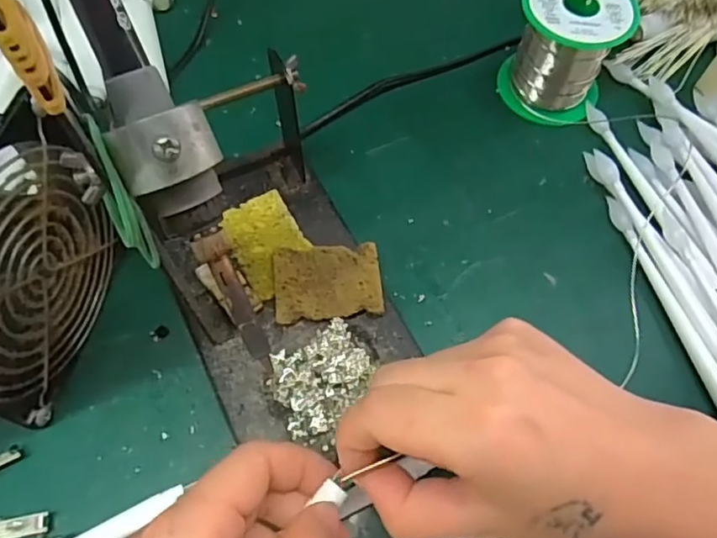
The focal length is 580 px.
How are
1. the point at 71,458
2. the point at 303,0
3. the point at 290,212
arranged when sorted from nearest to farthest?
the point at 71,458, the point at 290,212, the point at 303,0

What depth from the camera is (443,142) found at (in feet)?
1.208

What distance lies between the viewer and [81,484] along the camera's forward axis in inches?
11.08

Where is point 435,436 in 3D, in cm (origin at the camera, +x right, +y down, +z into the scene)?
(2.5, 5.4, 18.9)

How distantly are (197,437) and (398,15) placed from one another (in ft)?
1.024

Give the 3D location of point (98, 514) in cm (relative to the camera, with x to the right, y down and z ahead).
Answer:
(-12.1, 11.5, 27.8)

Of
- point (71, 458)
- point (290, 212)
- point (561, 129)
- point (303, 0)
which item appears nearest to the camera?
point (71, 458)

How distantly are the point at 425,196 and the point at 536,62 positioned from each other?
0.111 meters

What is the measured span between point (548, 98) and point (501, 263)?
0.126 meters

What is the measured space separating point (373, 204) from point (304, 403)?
0.126m

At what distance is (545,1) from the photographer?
1.069ft

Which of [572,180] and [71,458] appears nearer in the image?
[71,458]

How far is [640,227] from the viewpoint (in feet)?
1.084

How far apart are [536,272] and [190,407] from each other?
0.665 ft

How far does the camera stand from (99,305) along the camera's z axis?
0.312 m

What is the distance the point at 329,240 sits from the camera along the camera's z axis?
1.065ft

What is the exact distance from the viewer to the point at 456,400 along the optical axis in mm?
192

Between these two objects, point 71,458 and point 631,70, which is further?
point 631,70

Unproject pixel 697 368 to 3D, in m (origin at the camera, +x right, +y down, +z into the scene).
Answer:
(0.180, 0.053, 0.304)

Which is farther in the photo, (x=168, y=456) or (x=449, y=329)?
(x=449, y=329)

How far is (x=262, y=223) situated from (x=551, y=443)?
0.643 feet

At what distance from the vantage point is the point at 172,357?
30.7 centimetres

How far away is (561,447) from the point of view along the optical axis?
189 mm
